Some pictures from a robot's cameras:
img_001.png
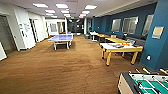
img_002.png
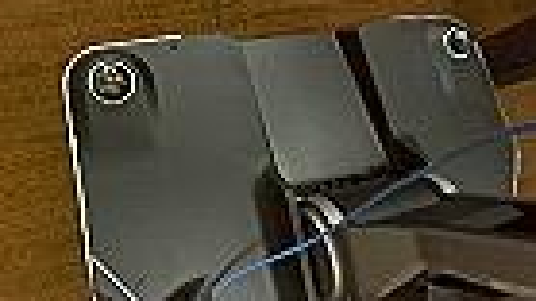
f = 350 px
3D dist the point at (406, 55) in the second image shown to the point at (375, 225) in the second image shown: 344 millimeters.
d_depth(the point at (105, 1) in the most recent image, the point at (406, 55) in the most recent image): 106 millimeters.
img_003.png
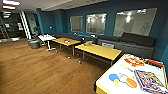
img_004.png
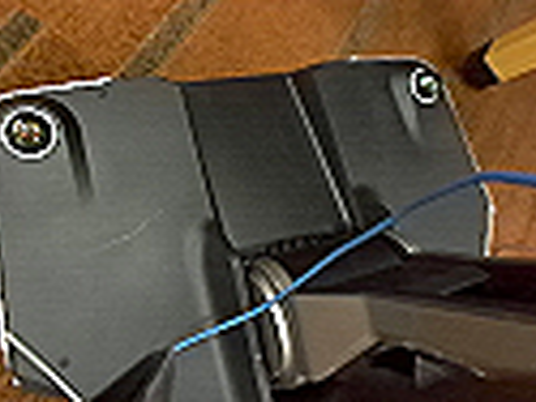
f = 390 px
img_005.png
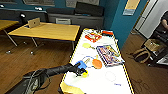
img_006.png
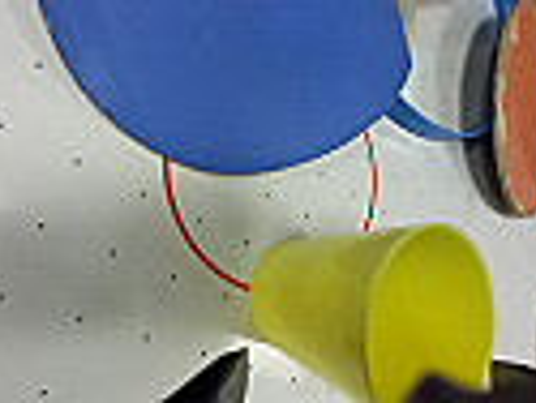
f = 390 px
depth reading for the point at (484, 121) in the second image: 576 millimeters.
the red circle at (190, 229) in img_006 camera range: 172 millimeters.
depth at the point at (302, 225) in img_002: 379 millimeters.
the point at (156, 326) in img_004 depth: 384 millimeters.
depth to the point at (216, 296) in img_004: 402 millimeters.
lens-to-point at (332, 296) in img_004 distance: 320 millimeters.
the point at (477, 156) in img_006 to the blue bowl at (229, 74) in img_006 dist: 210 millimeters.
